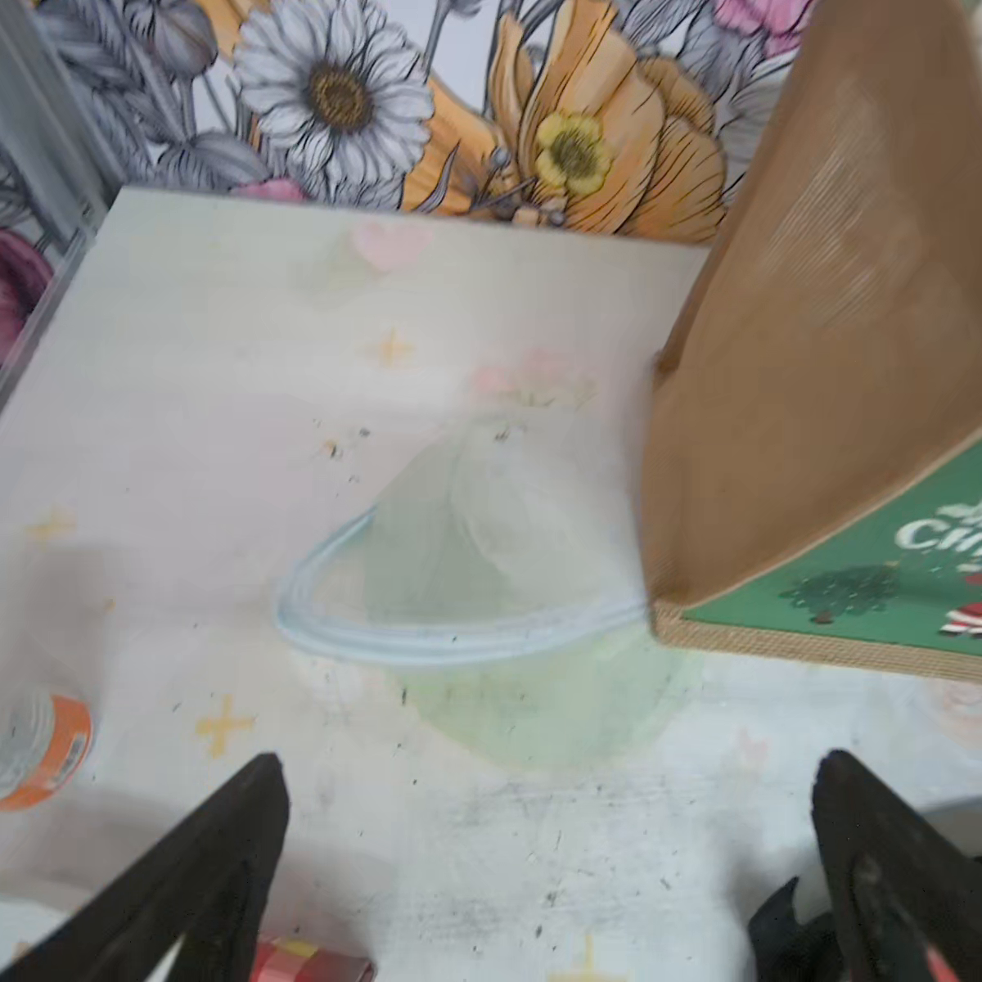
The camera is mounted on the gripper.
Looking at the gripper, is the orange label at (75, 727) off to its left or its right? left
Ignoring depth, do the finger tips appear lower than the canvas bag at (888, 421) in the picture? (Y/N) Y.
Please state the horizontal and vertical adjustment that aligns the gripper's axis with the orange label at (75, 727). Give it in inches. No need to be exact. It's 8 in to the left and 4 in down.
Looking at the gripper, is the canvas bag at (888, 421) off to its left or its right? right
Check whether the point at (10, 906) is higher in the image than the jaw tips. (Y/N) N.
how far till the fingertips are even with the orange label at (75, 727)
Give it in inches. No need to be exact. That'd be 4 in.
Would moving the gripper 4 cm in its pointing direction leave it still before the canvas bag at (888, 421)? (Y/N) Y
